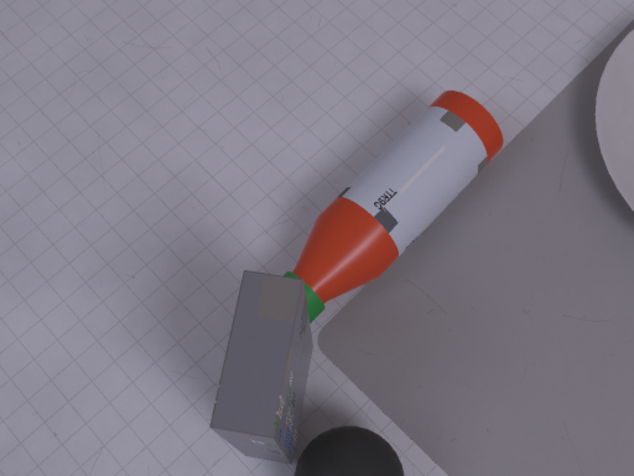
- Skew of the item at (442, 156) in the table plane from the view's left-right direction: 47°
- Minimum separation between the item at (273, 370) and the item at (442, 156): 6 mm
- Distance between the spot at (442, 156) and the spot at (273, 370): 180 mm
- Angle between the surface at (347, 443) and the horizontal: 40°
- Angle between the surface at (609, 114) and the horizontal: 30°
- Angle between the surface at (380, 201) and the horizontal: 2°
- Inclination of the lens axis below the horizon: 69°
